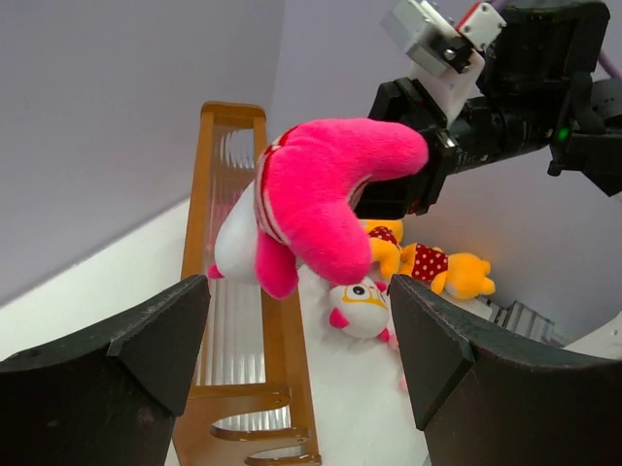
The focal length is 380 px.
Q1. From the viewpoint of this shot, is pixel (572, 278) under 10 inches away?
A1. nope

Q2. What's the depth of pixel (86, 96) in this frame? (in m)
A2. 0.571 metres

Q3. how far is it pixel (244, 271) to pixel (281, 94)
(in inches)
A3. 30.3 inches

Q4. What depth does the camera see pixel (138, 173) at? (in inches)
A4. 29.0 inches

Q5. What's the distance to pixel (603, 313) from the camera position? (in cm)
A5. 75.3 centimetres

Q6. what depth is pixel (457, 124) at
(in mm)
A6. 284 millimetres

